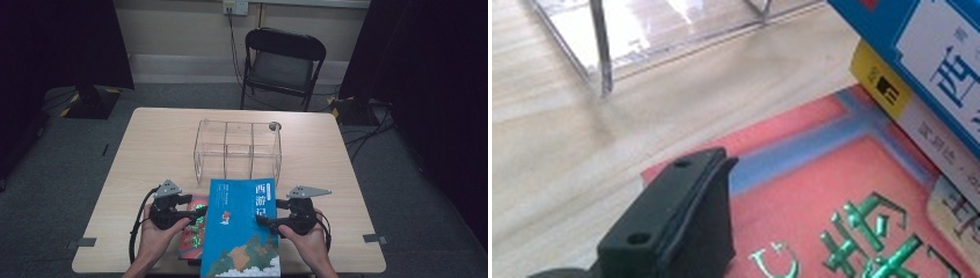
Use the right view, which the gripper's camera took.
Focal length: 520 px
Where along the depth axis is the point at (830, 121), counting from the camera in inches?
~5.0 inches
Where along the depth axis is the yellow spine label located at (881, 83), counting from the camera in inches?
~4.7 inches
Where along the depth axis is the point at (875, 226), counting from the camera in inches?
~4.5 inches
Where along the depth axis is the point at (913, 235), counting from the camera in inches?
~4.5 inches
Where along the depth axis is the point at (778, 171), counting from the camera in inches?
~4.8 inches
